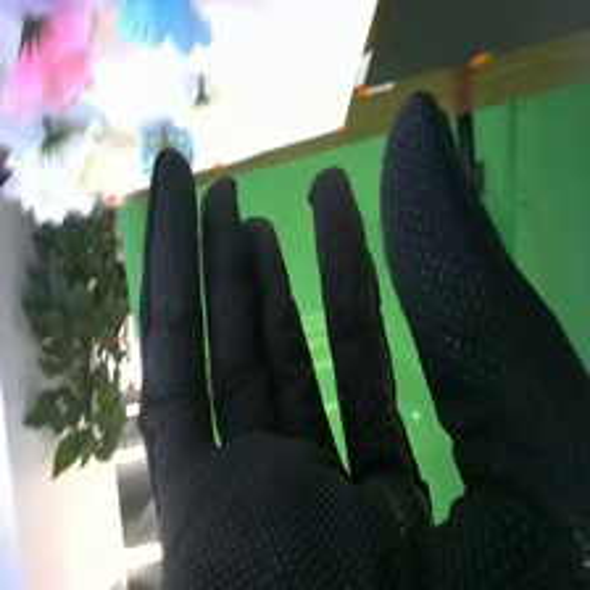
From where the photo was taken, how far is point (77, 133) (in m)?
0.229

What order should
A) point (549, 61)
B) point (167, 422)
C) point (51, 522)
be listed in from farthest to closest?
point (51, 522), point (549, 61), point (167, 422)

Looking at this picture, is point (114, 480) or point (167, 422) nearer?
point (167, 422)

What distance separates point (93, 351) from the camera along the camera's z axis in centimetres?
259.3

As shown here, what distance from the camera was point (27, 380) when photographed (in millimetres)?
2300

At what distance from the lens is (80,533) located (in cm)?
261.2

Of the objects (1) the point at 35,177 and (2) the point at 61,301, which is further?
(2) the point at 61,301

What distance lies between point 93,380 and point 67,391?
19.1 cm

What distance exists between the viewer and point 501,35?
0.848ft

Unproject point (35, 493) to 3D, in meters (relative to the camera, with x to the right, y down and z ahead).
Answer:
(-2.034, 0.877, 2.291)

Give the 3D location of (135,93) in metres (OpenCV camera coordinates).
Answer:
(-0.121, -0.083, 0.220)

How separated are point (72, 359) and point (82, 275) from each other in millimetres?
407

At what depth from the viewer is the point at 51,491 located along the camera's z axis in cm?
239.4

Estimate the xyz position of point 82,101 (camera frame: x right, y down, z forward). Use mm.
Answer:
(-156, -78, 214)

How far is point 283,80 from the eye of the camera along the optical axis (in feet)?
0.798

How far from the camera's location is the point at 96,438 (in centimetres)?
256.5

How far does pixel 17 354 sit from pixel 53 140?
9.272ft

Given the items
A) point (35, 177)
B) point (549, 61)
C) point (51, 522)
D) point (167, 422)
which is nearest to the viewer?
point (167, 422)

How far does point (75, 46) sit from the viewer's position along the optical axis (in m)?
0.139

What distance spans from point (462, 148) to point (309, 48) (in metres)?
0.323

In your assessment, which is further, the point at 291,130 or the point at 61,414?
the point at 61,414

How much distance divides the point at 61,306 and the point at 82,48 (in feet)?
9.686

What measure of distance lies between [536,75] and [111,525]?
3664mm
